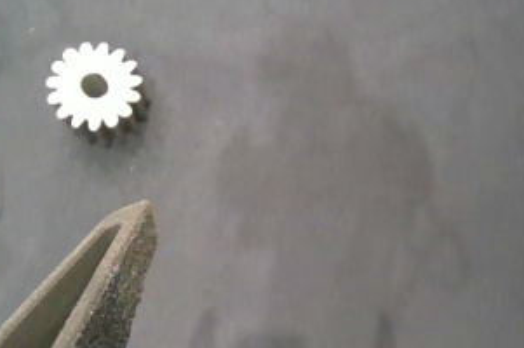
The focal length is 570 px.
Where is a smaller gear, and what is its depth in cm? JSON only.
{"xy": [98, 96], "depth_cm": 32.6}
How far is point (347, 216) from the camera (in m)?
0.35
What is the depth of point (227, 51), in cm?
35.3
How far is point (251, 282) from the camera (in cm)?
33.5
